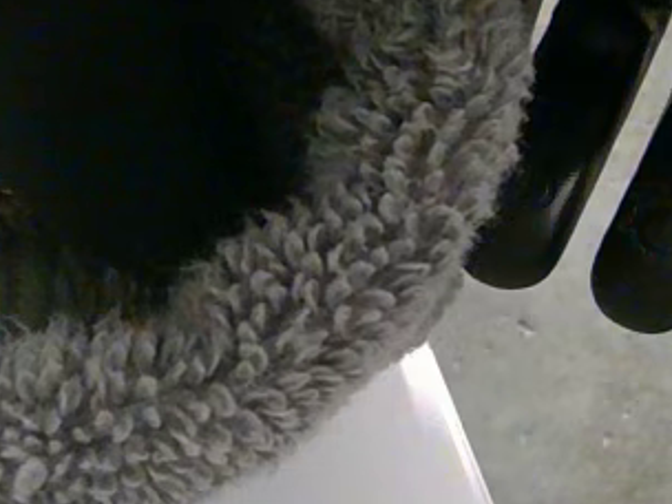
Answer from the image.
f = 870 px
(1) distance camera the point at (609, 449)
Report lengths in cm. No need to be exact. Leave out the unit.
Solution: 64
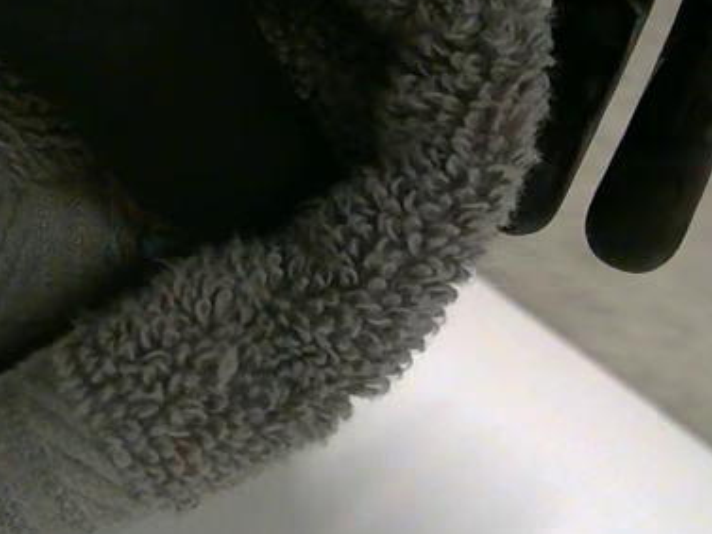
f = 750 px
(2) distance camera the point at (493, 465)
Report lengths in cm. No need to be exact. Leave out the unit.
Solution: 32
